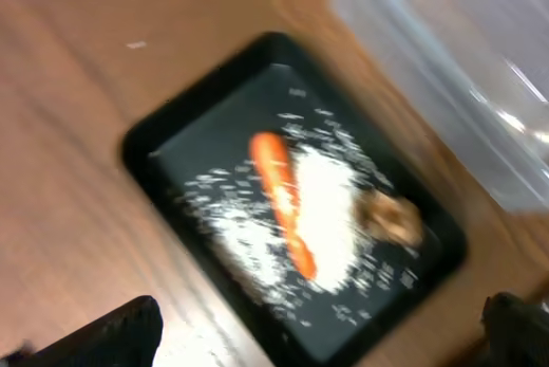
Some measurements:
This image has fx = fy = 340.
**Question:** Vertically in the frame, which direction is the carrot from the black tray near <270, 86>: down or up?
**Answer:** down

**Question:** Looking at this wrist camera image, in which direction, left or right, would the black tray near <270, 86> have to be shifted to sit in line with the gripper?
**Answer:** right

**Question:** Which sideways direction, as seen in the image, moves the gripper toward the carrot?
**Answer:** left

